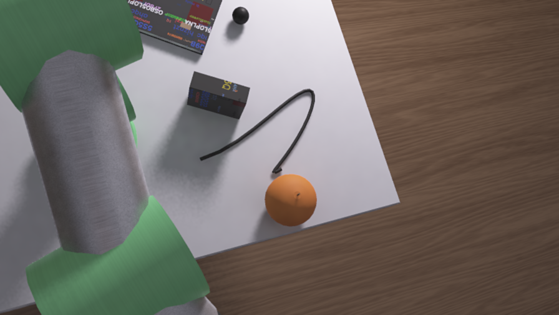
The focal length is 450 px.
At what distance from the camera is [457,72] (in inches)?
69.20

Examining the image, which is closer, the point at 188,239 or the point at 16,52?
the point at 16,52

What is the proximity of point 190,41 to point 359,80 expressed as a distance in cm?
98.9

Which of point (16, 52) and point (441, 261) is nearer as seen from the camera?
point (16, 52)

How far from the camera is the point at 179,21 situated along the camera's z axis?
29.98 inches

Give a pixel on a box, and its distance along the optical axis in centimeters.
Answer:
[217, 95], 68.0 centimeters

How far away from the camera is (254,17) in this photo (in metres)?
0.81

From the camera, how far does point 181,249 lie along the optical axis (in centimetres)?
31.6

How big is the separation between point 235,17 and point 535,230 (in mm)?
1426

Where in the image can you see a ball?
(240, 15)

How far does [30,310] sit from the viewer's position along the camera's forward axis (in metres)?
1.18

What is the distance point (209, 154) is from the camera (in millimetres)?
716

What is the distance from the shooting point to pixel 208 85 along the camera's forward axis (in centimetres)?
68.1

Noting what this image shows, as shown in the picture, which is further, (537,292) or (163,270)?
(537,292)

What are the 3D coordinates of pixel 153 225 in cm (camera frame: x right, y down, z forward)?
(-9.0, 4.8, 32.0)

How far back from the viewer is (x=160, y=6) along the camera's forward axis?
760 mm

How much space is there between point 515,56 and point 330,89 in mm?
1402

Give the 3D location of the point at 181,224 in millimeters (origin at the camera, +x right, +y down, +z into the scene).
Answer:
(-149, 102, 679)

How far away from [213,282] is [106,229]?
3.460 feet
